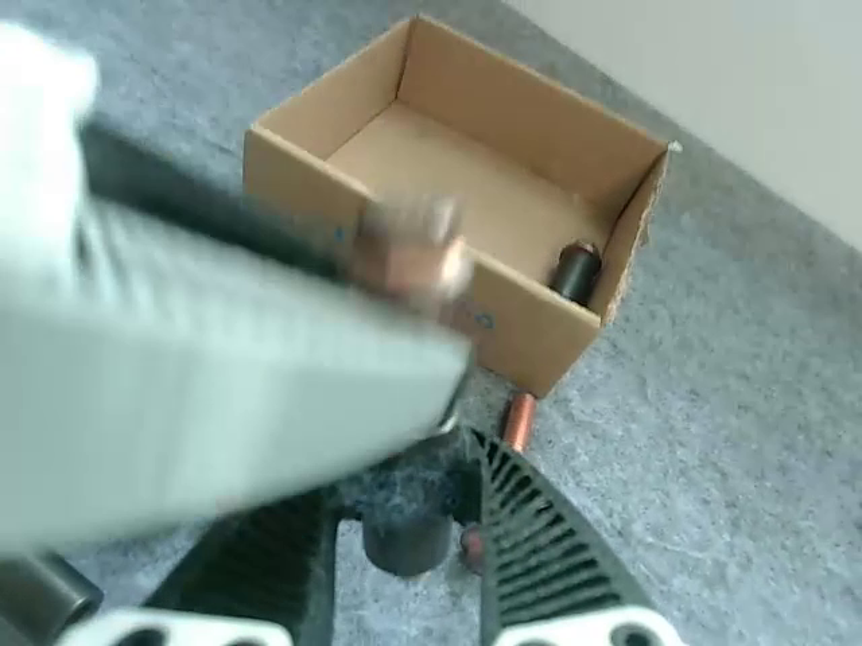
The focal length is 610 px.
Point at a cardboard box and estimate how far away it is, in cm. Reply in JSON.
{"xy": [428, 113], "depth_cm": 35.8}
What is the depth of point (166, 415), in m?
0.060
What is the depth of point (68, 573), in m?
0.164
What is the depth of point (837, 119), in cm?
38.7
